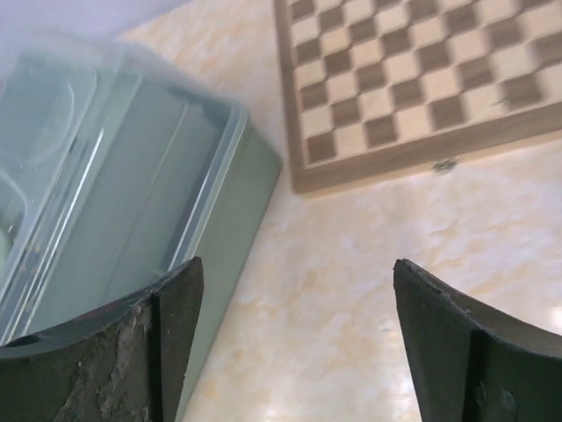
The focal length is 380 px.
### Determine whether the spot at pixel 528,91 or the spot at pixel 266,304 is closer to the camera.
the spot at pixel 528,91

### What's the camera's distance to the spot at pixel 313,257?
38.5 centimetres

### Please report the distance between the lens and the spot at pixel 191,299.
13.5 centimetres

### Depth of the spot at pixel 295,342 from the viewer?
37.3 centimetres

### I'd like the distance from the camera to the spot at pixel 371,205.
37.0 centimetres

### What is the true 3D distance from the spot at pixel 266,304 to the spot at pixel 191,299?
27.1 centimetres

